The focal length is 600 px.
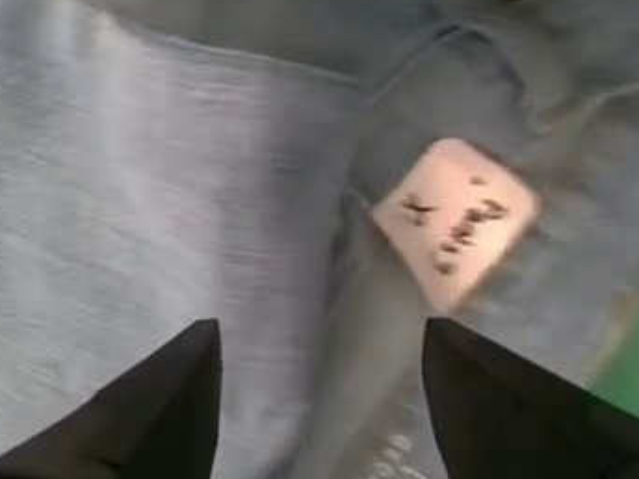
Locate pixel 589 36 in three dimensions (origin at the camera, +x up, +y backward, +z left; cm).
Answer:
(5.3, -16.2, -6.9)

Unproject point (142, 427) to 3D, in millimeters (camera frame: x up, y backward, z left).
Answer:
(-20, -63, 19)

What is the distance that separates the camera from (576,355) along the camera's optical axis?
0.162 m

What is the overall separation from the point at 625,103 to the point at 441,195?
5.5 centimetres

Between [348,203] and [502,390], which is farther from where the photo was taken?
[348,203]

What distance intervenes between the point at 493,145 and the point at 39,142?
0.128m

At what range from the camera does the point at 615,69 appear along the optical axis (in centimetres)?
16.5

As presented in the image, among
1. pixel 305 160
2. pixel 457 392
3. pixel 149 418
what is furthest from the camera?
pixel 305 160

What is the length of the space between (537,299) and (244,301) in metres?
0.079

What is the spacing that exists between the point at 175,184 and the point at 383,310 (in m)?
0.068

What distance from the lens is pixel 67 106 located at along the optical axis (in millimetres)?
165

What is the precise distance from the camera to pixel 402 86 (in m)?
0.174

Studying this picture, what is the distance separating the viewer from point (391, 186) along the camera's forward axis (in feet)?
0.578

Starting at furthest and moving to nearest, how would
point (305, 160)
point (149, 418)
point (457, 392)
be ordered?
point (305, 160) > point (457, 392) > point (149, 418)

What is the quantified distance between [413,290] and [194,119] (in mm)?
76

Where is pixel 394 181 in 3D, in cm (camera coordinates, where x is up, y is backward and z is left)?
(1.7, -17.6, -2.1)

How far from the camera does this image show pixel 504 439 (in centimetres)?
8.0

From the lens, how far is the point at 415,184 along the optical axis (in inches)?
6.91

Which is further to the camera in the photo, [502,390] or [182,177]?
[182,177]

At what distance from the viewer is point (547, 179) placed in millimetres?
170

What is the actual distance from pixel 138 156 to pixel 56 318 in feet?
0.187

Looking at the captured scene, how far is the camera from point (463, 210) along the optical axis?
0.172 m

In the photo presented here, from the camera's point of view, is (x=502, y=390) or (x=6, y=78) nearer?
(x=502, y=390)
